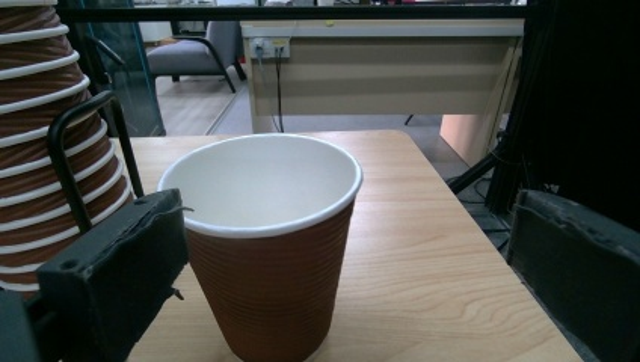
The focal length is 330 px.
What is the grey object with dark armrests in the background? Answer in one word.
Chair
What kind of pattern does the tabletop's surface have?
The tabletop has a light wood grain pattern.
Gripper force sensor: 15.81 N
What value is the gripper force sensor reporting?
The gripper force sensor reads 15.81 N.
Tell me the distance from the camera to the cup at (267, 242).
roughly 12 centimetres
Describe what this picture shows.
A robot gripper's dark jaws are open around a brown paper cup on a wooden table, with a stack of similar cups on the left and office furniture behind.
